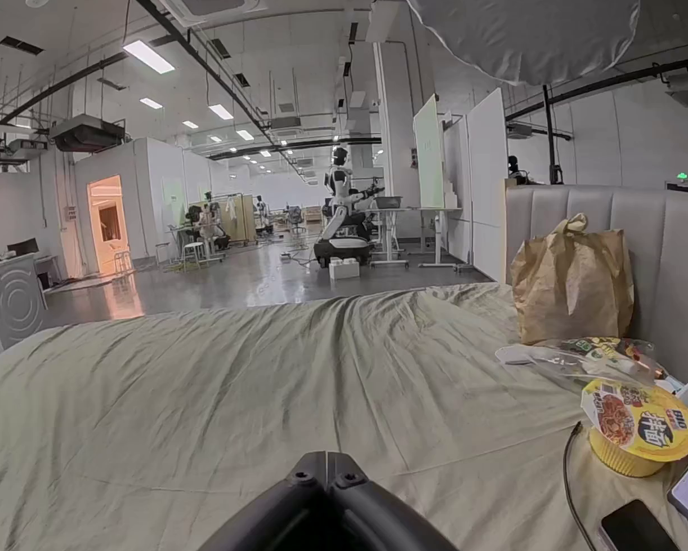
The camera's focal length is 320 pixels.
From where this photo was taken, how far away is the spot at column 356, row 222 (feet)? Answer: 14.7 feet
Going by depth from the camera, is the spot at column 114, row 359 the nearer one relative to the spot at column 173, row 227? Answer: yes
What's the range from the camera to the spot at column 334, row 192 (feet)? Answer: 13.1 feet
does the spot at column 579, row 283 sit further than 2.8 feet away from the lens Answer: no
